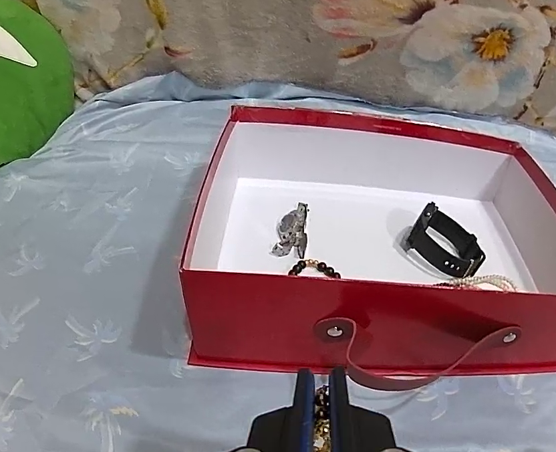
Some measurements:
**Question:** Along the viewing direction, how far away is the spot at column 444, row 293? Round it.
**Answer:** 9 in

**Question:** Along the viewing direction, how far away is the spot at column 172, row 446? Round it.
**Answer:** 9 in

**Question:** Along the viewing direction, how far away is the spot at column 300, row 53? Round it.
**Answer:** 22 in

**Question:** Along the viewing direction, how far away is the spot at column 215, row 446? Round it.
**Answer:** 9 in

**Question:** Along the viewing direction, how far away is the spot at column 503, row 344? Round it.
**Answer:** 10 in

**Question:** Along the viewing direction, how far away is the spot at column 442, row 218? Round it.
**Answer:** 16 in

